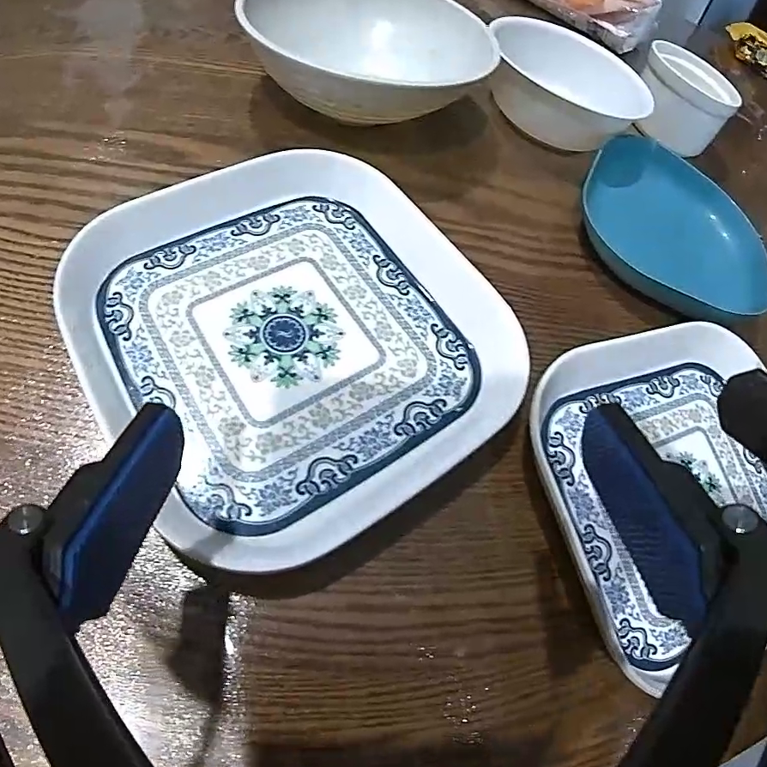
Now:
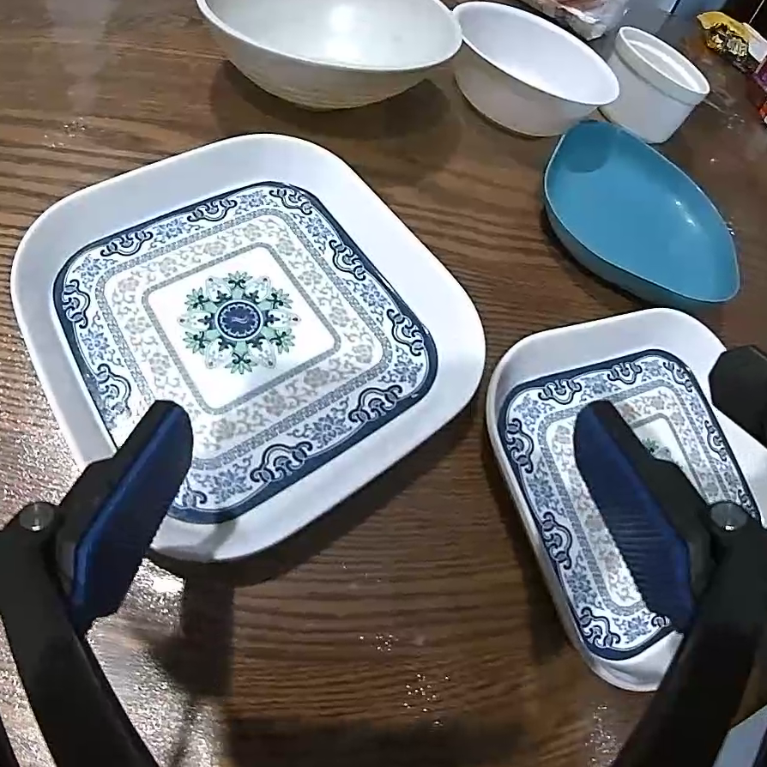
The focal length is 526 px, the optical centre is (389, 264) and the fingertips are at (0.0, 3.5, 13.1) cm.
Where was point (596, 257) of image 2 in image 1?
[634, 271]
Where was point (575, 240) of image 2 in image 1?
[613, 255]
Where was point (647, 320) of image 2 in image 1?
[684, 334]
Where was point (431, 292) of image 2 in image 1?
[475, 306]
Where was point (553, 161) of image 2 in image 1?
[591, 176]
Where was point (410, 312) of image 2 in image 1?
[454, 327]
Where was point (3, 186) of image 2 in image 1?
[41, 198]
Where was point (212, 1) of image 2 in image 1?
[251, 16]
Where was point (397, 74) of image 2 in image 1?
[437, 89]
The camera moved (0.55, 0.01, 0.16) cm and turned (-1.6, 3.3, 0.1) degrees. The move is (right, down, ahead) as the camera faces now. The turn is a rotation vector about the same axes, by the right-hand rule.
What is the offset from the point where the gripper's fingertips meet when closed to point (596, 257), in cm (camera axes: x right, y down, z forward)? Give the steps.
In image 1: (634, 271)
Lens distortion: too large to triangulate
Depth by eye ≈ 23.4 cm
Right of the camera ≈ 9.7 cm
Down from the camera ≈ -0.3 cm
From the fingertips = (right, down, depth) − fingertips = (9.7, -0.3, 23.4) − (0.0, 3.5, 13.1) = (9.7, -3.8, 10.3) cm
Between the fingers? no
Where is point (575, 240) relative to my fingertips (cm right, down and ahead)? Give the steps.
In image 1: (613, 255)
Lens distortion: small
Corrected for the turn = (613, 255) rotated by (1.6, -3.3, -0.1) degrees = (578, 240)
Shift in x = 578 − 575 = 3 px, too small to triangulate
Depth by eye ≈ 23.8 cm
Right of the camera ≈ 8.8 cm
Down from the camera ≈ -1.1 cm
From the fingertips = (right, down, depth) − fingertips = (8.8, -1.1, 23.8) − (0.0, 3.5, 13.1) = (8.8, -4.6, 10.7) cm
Between the fingers? no
